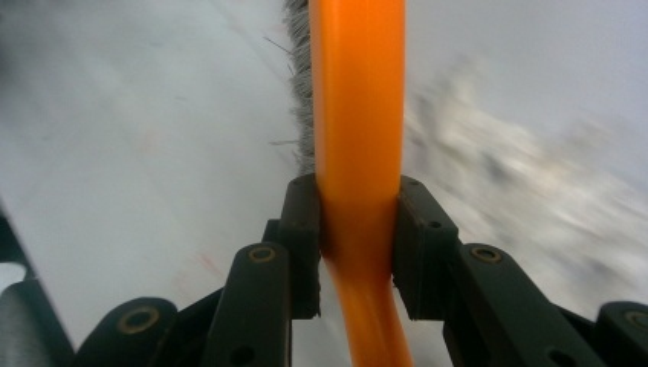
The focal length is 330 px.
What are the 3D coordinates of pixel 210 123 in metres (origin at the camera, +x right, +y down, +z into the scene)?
(-0.060, -0.032, 0.177)

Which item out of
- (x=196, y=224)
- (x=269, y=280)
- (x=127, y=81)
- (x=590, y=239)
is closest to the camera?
(x=269, y=280)

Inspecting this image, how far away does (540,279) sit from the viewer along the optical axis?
121 millimetres

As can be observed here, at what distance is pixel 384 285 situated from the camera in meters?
0.092

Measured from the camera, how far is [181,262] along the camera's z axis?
17.8 cm

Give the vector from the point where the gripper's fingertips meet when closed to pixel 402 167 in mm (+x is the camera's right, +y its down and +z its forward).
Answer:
(24, -13, 24)

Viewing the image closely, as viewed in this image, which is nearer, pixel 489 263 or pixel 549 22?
pixel 489 263

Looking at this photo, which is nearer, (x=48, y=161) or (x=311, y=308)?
(x=311, y=308)

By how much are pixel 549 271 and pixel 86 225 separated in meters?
0.240

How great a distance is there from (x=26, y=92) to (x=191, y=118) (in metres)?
0.136

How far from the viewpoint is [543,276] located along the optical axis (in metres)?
0.121

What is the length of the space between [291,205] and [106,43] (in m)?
0.194

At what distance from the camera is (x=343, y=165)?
0.087 m

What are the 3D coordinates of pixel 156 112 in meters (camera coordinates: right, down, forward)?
(-0.095, -0.040, 0.189)

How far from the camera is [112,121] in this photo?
0.198m

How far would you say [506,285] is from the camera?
6.1 cm

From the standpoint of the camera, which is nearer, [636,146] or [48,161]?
[636,146]

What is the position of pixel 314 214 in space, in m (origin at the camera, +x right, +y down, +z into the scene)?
(-0.002, 0.008, 0.083)

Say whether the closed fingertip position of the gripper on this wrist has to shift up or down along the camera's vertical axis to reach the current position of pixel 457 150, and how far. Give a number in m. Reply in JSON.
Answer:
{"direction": "up", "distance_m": 0.019}

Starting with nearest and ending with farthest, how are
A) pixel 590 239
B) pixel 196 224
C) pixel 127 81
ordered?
pixel 590 239 → pixel 196 224 → pixel 127 81

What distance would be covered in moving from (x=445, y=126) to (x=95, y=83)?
8.13 inches

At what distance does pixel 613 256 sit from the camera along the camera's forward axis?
0.384 ft

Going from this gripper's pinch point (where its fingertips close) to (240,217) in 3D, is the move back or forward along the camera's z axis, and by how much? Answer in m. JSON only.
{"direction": "forward", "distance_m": 0.056}

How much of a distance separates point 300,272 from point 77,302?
0.637 feet

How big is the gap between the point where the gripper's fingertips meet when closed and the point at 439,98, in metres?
0.067

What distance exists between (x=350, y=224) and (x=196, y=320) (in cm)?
4.4

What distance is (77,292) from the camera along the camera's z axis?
19.9 cm
